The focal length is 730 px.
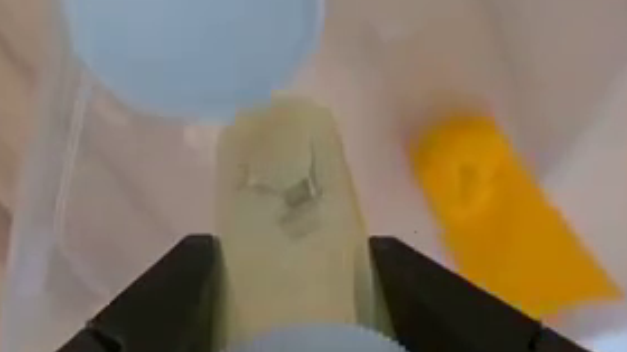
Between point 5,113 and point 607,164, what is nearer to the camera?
point 5,113

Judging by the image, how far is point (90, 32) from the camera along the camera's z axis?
7.3 cm

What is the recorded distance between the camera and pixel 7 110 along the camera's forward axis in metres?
0.148

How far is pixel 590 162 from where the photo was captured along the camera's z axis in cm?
19.3

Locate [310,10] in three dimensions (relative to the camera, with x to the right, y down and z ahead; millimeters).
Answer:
(-1, -18, 78)

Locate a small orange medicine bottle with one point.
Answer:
(281,216)

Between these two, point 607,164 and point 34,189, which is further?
point 607,164

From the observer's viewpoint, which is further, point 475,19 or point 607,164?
point 607,164

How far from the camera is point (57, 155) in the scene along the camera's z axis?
0.520 feet

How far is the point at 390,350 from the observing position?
0.078 m

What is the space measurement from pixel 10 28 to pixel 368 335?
0.329 ft

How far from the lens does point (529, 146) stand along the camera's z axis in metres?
0.186

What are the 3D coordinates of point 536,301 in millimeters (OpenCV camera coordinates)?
(39, 22, 136)

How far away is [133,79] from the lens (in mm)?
77

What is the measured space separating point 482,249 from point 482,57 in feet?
0.144

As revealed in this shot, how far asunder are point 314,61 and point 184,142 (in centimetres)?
3.5

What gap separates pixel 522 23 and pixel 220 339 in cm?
11.1

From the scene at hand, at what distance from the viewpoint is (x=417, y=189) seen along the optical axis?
0.187 m
